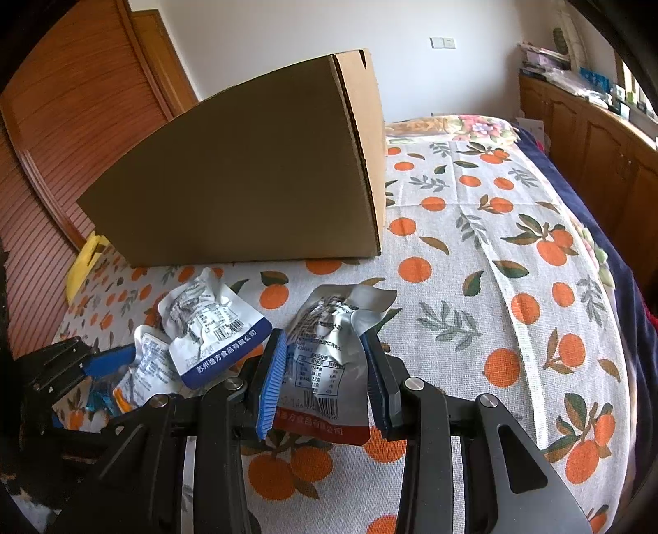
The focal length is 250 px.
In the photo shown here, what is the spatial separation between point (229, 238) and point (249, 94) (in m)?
0.107

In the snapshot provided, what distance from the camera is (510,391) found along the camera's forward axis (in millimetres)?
85

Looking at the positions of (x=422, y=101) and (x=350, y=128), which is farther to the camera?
(x=422, y=101)

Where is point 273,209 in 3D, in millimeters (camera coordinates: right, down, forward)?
(-29, -37, 146)

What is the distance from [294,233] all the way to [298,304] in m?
0.045

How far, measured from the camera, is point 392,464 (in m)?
0.084

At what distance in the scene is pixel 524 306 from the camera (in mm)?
108

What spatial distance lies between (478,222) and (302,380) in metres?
0.157

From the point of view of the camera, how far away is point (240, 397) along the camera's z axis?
73 millimetres

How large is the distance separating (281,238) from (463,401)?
0.456 feet

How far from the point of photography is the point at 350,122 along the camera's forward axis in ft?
0.317

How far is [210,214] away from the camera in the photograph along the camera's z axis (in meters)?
0.158

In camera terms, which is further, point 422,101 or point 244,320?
point 422,101

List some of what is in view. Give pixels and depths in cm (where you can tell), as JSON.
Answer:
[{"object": "wooden door", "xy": [62, 123]}, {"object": "red-striped packet", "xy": [325, 353], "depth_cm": 10.7}]

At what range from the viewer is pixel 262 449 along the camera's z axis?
102 millimetres

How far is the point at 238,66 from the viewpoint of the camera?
138.4 cm

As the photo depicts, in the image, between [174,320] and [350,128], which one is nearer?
[350,128]

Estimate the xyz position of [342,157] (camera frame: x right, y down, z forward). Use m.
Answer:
(0.010, -0.054, 0.110)
